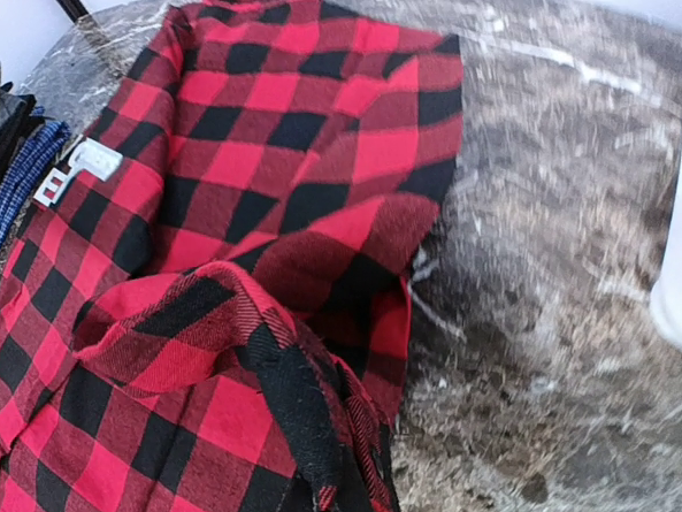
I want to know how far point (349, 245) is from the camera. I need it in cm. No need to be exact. Roughly 18 cm
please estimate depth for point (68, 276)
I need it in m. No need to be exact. Roughly 0.26 m
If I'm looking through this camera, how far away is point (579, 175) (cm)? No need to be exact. Roughly 23 cm
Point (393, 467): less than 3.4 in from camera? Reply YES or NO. NO
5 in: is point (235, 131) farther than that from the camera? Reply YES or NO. YES
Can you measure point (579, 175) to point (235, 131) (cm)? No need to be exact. Roughly 26 cm
